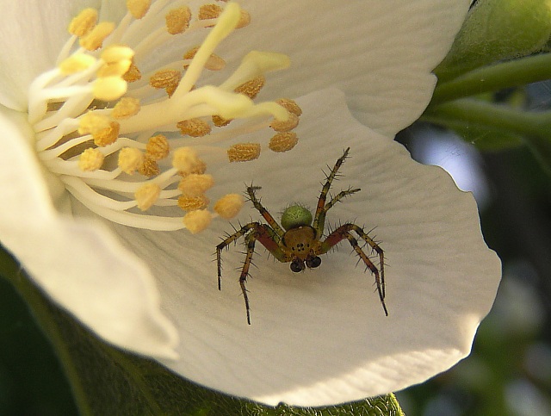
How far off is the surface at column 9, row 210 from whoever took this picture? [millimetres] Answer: 52 millimetres
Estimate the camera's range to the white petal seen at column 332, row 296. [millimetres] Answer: 68 millimetres
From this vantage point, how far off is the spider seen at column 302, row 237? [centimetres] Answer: 7.0 centimetres
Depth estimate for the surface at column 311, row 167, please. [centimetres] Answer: 7.3 centimetres
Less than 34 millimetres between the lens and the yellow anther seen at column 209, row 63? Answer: No
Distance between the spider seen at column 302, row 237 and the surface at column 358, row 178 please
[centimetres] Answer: 0.5 centimetres
